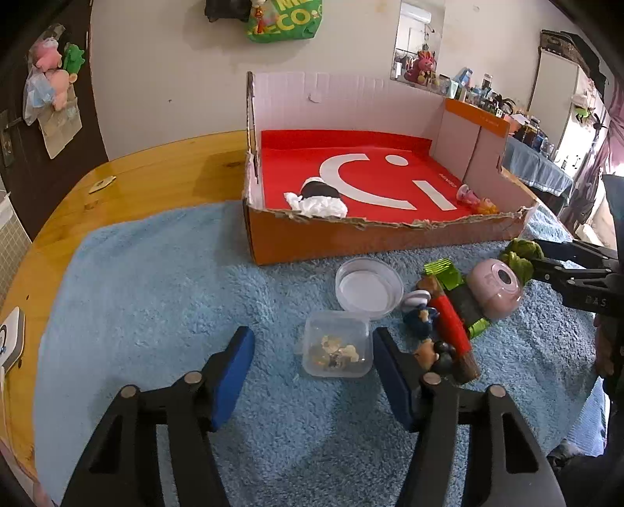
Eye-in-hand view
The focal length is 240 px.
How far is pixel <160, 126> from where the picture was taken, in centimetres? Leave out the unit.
96.6
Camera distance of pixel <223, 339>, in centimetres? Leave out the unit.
11.8
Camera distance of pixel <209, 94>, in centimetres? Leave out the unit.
91.3
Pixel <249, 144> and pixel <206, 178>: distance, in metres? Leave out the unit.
0.105
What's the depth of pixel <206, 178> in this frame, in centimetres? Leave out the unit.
24.3
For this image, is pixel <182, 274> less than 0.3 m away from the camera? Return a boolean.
true
